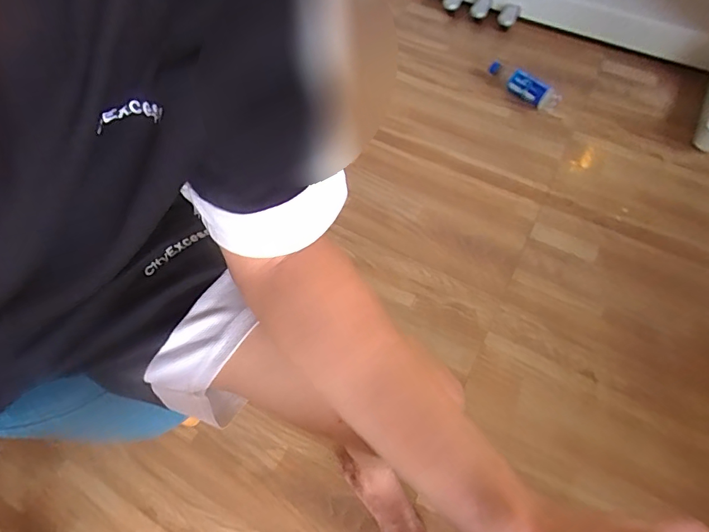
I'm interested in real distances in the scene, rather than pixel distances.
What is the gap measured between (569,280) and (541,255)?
7.9 cm

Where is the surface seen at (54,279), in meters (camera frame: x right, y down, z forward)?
(-0.197, 0.009, 0.293)

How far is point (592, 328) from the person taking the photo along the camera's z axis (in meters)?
0.88

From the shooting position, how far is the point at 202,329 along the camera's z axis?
38.9 centimetres

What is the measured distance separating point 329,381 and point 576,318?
741 mm

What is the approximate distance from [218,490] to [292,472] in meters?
0.13

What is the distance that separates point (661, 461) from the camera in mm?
788

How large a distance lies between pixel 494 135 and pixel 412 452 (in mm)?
1053

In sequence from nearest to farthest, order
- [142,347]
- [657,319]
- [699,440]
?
1. [142,347]
2. [699,440]
3. [657,319]

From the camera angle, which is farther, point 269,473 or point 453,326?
point 453,326

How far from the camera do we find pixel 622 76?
1186 millimetres

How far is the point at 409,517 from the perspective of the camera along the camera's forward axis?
0.72 metres

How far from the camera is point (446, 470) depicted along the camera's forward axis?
27.3 cm

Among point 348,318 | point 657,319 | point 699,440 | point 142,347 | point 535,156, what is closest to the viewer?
point 348,318

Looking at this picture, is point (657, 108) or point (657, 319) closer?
point (657, 319)

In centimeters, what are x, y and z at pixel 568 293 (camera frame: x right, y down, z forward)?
(44.4, 5.6, 92.4)

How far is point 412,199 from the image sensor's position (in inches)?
41.92

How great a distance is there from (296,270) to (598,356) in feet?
2.47

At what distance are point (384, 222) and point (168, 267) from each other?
2.231 feet

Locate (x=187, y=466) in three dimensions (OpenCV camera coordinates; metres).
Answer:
(-0.307, 0.367, 0.818)

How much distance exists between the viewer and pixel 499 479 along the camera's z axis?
0.26 meters

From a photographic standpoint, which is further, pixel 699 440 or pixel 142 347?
pixel 699 440

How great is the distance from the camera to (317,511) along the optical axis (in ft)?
2.57
